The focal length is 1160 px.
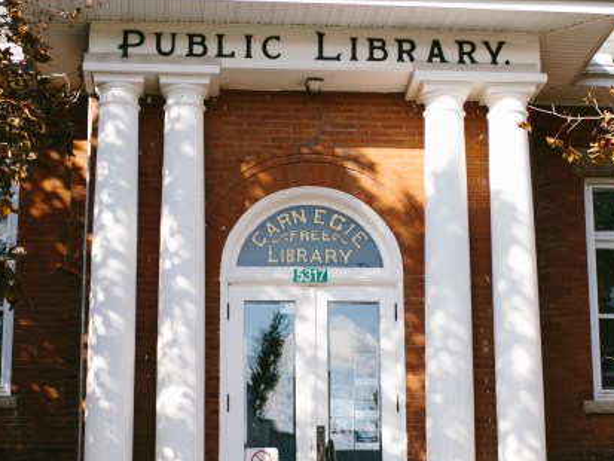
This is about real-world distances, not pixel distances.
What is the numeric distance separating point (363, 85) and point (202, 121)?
1.64m

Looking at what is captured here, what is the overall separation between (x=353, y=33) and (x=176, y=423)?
405cm

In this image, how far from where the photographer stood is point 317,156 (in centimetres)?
1142

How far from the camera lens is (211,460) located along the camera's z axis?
10.7 metres

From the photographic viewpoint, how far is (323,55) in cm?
1107

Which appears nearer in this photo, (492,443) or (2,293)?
(2,293)

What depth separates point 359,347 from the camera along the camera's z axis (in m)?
11.1

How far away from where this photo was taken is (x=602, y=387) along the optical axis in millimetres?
12109

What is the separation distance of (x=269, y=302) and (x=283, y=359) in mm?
565

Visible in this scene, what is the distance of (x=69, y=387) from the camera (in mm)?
11577

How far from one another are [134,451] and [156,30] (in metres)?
3.93

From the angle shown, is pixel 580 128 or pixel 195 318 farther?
pixel 580 128

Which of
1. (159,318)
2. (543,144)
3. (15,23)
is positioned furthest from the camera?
(543,144)

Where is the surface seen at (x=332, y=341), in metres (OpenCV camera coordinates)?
(0.24, 1.06, 11.13)

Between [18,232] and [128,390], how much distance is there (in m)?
2.63

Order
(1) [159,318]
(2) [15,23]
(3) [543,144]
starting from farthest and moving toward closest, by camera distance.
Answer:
1. (3) [543,144]
2. (1) [159,318]
3. (2) [15,23]

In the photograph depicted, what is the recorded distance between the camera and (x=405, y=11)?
10739 millimetres

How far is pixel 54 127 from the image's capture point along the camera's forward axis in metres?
11.6

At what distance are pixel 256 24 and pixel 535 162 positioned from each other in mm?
3461

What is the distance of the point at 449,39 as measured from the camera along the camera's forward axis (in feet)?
36.9

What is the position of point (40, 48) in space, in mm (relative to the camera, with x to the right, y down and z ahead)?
(-2060, -1410, 8884)

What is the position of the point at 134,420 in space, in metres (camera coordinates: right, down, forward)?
(-1.59, 1.75, 10.65)

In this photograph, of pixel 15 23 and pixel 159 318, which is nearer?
pixel 15 23
